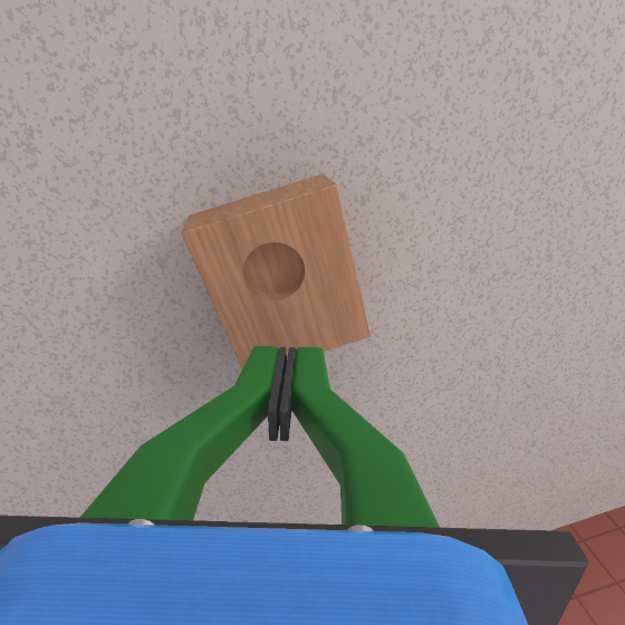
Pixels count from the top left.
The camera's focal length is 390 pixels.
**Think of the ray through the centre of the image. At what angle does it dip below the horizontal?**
61°

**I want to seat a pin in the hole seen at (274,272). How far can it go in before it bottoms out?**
1 centimeter

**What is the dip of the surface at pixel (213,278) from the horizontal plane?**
0°

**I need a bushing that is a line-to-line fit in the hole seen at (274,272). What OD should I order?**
3 centimeters

